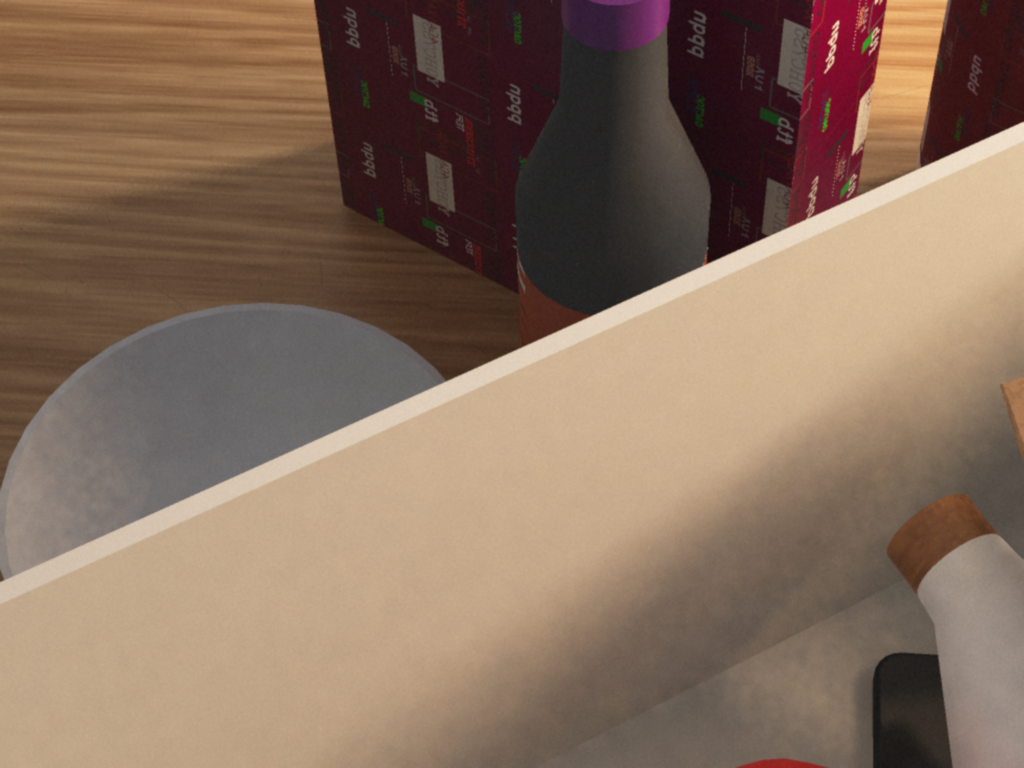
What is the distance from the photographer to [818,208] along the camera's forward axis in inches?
27.10

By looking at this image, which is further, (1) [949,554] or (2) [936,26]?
(2) [936,26]

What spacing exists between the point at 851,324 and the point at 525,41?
0.569 ft

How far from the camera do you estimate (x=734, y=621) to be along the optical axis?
0.67 meters

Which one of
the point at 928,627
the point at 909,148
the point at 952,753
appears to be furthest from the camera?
the point at 909,148

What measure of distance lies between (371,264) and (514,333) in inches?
2.57

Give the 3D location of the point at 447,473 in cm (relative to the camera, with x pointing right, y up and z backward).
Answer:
(-1.6, -2.2, -51.6)

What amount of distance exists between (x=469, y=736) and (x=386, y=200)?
0.25 metres

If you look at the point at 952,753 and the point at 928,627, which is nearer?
the point at 952,753

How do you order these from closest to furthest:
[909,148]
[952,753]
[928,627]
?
[952,753] → [928,627] → [909,148]

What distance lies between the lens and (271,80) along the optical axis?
2.829 feet

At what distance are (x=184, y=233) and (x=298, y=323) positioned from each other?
103 mm

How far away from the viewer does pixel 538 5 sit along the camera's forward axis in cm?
66.0

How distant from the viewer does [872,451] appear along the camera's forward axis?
62.5 centimetres

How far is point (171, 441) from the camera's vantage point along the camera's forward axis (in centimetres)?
74.0

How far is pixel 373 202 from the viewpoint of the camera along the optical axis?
80.5cm

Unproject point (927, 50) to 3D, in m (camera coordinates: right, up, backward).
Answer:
(0.172, 0.138, -0.861)

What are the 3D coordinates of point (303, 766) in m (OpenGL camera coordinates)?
(-0.059, -0.109, -0.593)

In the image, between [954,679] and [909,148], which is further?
[909,148]

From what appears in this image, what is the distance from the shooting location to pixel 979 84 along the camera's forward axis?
70.1cm

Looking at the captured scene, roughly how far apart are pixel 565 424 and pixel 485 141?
0.23 meters

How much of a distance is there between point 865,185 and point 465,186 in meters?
0.17

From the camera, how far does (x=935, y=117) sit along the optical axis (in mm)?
741
